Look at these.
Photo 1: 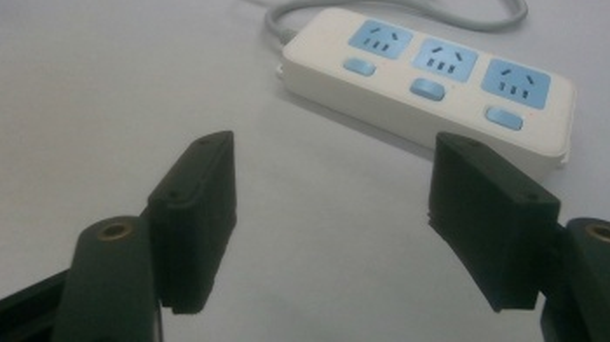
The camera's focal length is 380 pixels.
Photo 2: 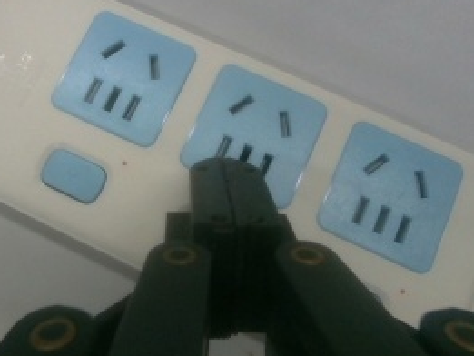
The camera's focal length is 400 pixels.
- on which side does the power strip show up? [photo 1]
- Right
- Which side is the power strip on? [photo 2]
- Left
